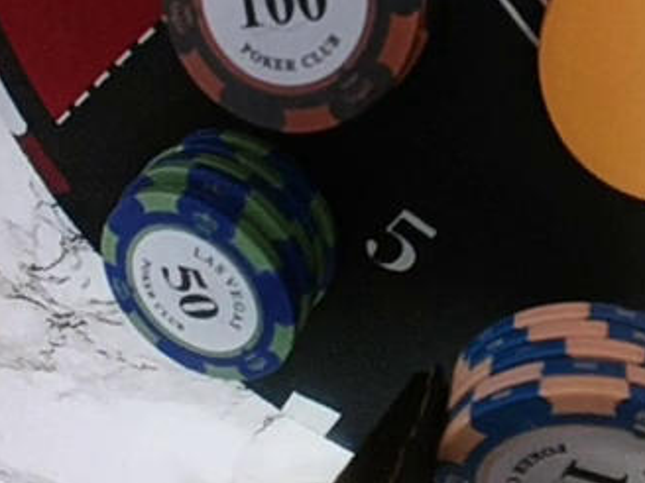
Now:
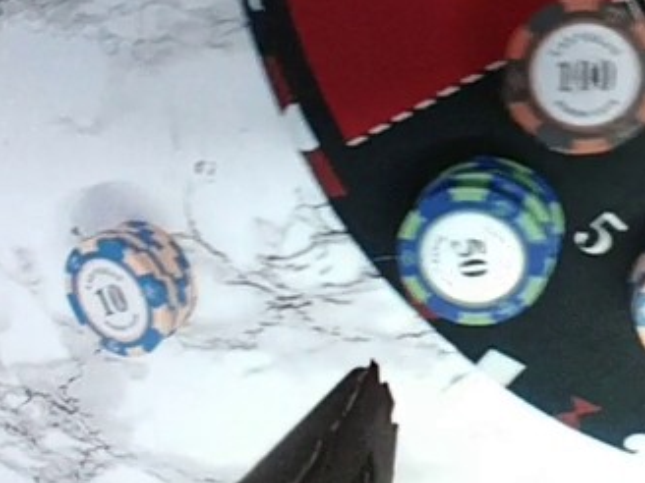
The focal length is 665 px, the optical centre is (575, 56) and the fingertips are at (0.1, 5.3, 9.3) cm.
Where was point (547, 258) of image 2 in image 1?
[302, 291]
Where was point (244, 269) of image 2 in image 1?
[15, 281]
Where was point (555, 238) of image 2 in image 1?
[322, 255]
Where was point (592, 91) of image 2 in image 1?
[297, 23]
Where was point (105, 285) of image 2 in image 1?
out of view
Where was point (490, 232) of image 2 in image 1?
[202, 258]
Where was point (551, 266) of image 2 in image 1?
[311, 303]
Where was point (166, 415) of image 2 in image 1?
[11, 435]
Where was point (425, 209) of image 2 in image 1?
[116, 223]
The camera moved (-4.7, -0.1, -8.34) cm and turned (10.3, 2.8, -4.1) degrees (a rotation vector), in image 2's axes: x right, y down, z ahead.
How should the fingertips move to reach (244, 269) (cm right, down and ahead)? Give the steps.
Same point in image 1: (15, 281)
Lens distortion: too large to triangulate
Estimated depth: about 18.5 cm
Right of the camera: about -10.4 cm
Down from the camera: about 6.7 cm
From the fingertips = (right, down, depth) - fingertips = (-10.4, 6.7, 18.5) - (0.1, 5.3, 9.3) = (-10.5, 1.4, 9.2) cm
If I closed now, would that point be between the fingertips? no
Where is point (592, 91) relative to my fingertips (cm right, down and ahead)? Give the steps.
Same point in image 1: (297, 23)
Lens distortion: noticeable, but triangulation still works here
Corrected for the turn = (297, 23) rotated by (-10.3, -2.8, 4.1) degrees = (255, 122)
Disparity in x = 255 - 592 = -337 px
Pixels from centre = 255 - 575 = -320 px
Depth = (focal length * move right - pixels from centre * move ahead) / disparity = (665 * (-4.7) - (-320) * (-8.34)) / (-337) = (-3125.5 - 2668.8) / (-337) = -5794.3 / (-337) = 17.2 cm
Right of the camera = (x - centre x) * depth / focal length = (592 - 575) * 17.2 / 665 = 0.4 cm
Down from the camera = (y - centre y) * depth / focal length = (91 - 56) * 17.2 / 665 = 0.9 cm
From the fingertips = (right, down, depth) - fingertips = (0.4, 0.9, 17.2) - (0.1, 5.3, 9.3) = (0.3, -4.4, 7.9) cm
If I closed now, would that point be between the fingertips? no
